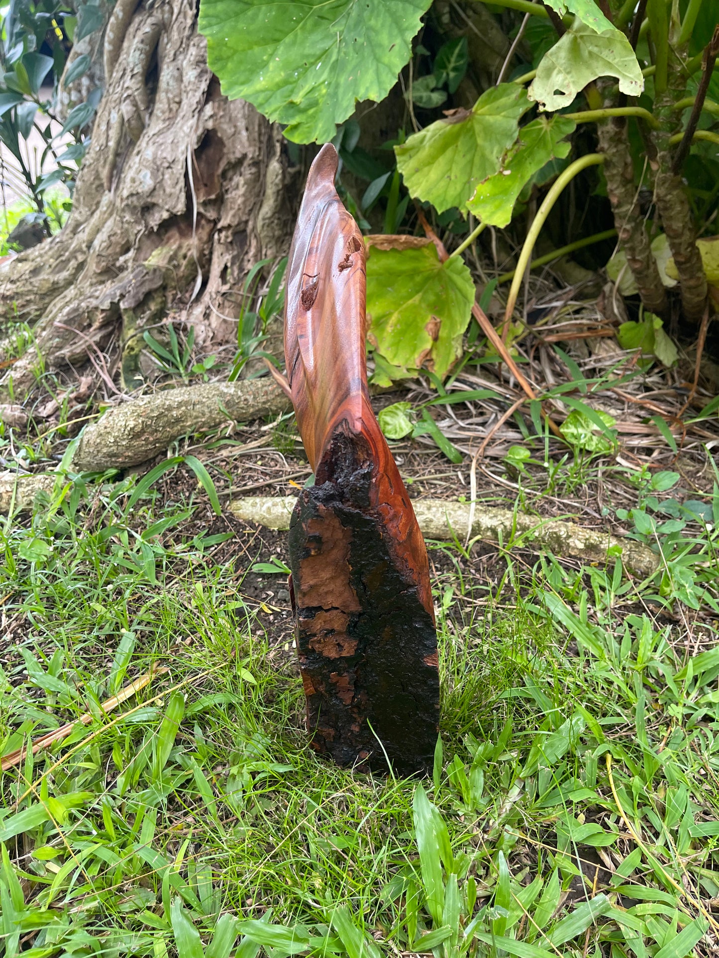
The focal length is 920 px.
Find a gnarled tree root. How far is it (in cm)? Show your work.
Position in the image: (485, 527)
Endpoints: (235, 501), (658, 556)
Size in the image = √((658 - 235)² + (556 - 501)²) = 427 px
Actual size ≈ 37.5 cm
Depth = focal length × actual size / size in the image = 920 × 37.5 / 427 = 80.8 cm
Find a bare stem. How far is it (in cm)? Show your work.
Position in the image: (541, 222)
Endpoints: (504, 322), (588, 153)
Size in the image = √((588 - 504)² + (322 - 153)²) = 189 px
Actual size ≈ 18.5 cm
Depth = focal length × actual size / size in the image = 920 × 18.5 / 189 = 90.1 cm
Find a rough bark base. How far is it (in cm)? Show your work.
Position in the image: (361, 630)
Endpoints: (333, 458), (396, 771)
Size in the image = √((396 - 333)² + (771 - 458)²) = 319 px
Actual size ≈ 19.3 cm
Depth = focal length × actual size / size in the image = 920 × 19.3 / 319 = 55.7 cm
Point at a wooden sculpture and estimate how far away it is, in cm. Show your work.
Position in the image: (352, 518)
Endpoints: (318, 154), (380, 767)
Size in the image = √((380 - 318)² + (767 - 154)²) = 616 px
Actual size ≈ 36.7 cm
Depth = focal length × actual size / size in the image = 920 × 36.7 / 616 = 54.8 cm
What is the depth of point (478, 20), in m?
1.024
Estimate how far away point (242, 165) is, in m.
1.015
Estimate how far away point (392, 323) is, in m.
0.941
